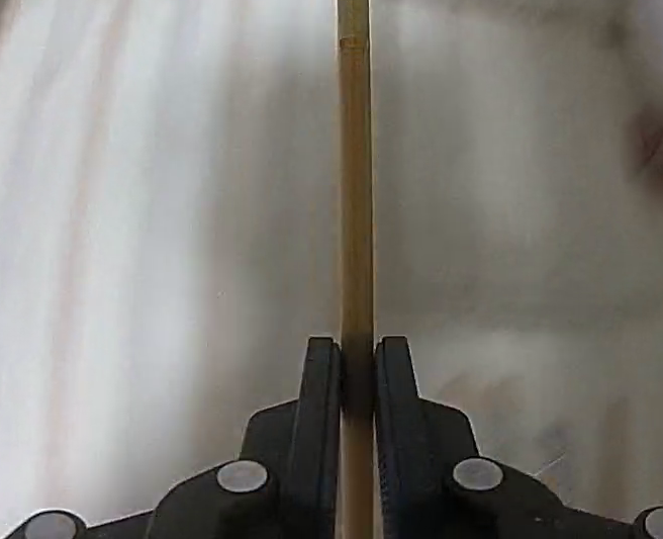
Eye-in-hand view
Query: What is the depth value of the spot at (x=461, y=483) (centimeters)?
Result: 8.0 centimeters
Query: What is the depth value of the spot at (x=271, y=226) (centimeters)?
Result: 33.7 centimeters
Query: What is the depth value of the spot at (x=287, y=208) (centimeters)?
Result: 34.2 centimeters
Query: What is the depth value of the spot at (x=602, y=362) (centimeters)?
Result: 35.5 centimeters
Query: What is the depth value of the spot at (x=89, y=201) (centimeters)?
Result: 32.0 centimeters
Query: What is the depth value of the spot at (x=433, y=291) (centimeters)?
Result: 34.6 centimeters
